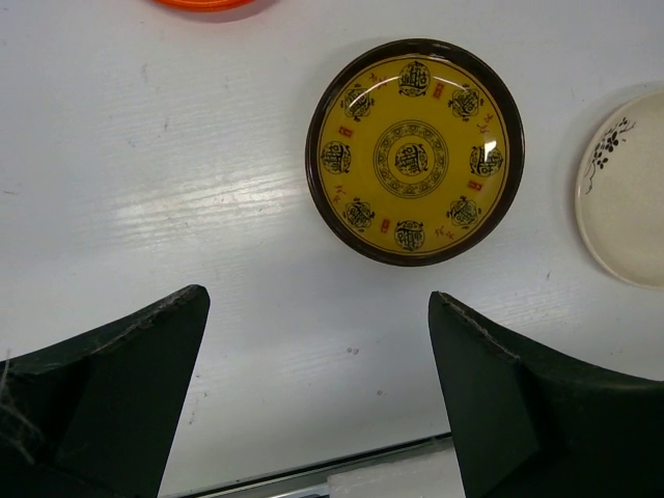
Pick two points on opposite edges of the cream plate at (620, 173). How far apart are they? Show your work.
True size: about 12.8 cm
Opposite edges: (619, 109), (619, 277)
Size in the image = 277 - 109 = 168 px
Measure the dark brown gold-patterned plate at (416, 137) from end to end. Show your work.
True size: about 15.4 cm
Opposite edges: (415, 39), (415, 265)
Size in the image = 265 - 39 = 226 px
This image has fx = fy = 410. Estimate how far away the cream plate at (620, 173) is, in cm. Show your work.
Depth = focal length * true size / size in the image = 410 * 12.8 / 168 = 31.2 cm
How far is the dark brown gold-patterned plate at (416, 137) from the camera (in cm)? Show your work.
Depth = focal length * true size / size in the image = 410 * 15.4 / 226 = 27.9 cm
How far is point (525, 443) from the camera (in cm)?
7.4
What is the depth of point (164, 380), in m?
0.116
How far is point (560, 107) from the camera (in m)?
0.303
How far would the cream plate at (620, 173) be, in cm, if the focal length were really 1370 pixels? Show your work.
Depth = focal length * true size / size in the image = 1370 * 12.8 / 168 = 104.4 cm
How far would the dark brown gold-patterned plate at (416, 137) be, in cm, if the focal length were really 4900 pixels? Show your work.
Depth = focal length * true size / size in the image = 4900 * 15.4 / 226 = 333.9 cm
